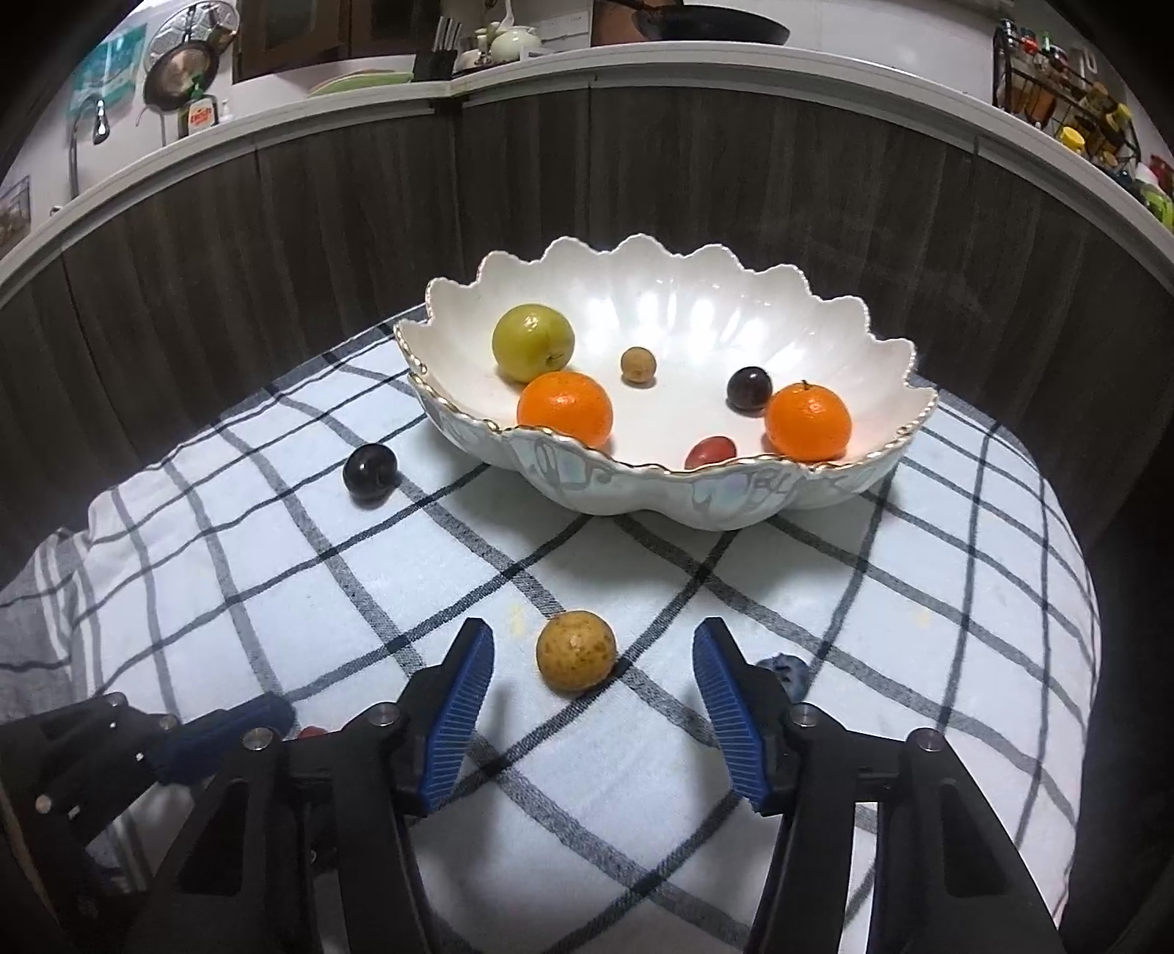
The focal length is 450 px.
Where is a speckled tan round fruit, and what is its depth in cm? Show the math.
Position in the image: (577, 652)
Opposite edges: (557, 614), (594, 688)
Apparent size = √((594 - 557)² + (688 - 614)²) = 83 px
Physical size ≈ 2.7 cm
Depth = focal length · physical size / apparent size = 450 · 2.7 / 83 = 14.6 cm
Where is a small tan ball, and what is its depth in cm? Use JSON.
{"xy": [637, 365], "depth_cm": 25.8}
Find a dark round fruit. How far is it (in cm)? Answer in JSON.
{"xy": [750, 388], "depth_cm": 24.1}
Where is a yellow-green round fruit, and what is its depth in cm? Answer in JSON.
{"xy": [532, 343], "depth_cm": 23.6}
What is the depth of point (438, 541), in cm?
19.0
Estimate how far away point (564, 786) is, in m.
0.12
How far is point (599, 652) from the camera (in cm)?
13.6
